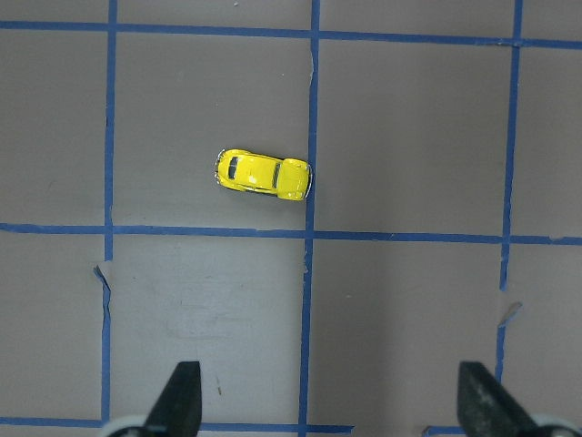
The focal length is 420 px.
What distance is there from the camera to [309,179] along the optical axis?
0.49 m

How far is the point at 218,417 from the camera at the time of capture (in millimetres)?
515

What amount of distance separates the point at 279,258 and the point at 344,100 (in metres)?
0.20

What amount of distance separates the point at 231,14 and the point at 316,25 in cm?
10.2

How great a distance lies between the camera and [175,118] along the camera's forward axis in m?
0.50

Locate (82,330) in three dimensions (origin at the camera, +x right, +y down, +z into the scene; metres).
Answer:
(-0.257, 0.136, 0.508)

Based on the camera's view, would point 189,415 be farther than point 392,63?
No

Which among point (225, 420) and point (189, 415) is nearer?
point (189, 415)

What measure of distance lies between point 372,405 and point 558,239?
307 mm

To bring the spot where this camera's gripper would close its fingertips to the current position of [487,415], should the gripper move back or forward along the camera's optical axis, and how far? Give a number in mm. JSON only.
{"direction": "back", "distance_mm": 38}

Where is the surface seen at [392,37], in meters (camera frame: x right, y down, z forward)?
(0.116, -0.215, 0.503)

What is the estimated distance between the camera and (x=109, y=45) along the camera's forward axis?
0.50 m

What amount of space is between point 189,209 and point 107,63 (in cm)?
19.7

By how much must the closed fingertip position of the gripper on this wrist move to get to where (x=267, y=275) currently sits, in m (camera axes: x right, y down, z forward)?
(-0.045, 0.011, 0.351)

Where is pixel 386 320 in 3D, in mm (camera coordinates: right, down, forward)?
(112, 125, 516)

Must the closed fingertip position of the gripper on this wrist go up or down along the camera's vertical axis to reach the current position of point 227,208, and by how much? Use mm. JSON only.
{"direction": "up", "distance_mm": 70}

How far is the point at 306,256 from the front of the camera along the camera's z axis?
511mm

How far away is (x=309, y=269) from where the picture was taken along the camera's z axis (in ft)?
1.68

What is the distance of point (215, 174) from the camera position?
50.4cm

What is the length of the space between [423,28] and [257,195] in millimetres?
281

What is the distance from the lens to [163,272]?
508 millimetres

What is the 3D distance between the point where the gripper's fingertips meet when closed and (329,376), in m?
0.38

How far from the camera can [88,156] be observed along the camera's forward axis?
1.641ft

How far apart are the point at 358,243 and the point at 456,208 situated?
0.417ft

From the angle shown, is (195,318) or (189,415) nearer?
(189,415)
